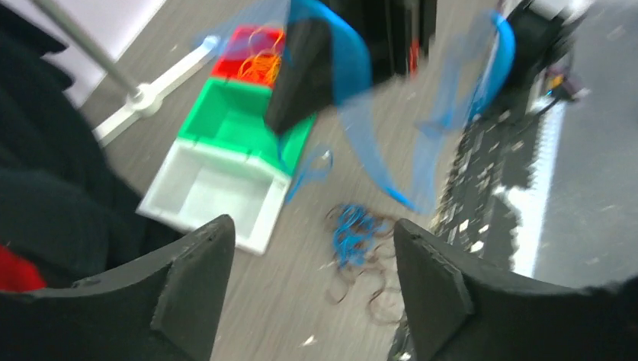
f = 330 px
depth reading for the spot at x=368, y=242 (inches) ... 18.8
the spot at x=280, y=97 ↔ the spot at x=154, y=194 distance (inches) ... 14.3
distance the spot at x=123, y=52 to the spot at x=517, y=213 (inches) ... 32.0
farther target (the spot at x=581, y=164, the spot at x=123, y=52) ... spot at x=123, y=52
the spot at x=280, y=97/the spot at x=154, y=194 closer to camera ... spot at x=280, y=97
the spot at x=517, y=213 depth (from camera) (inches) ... 18.4
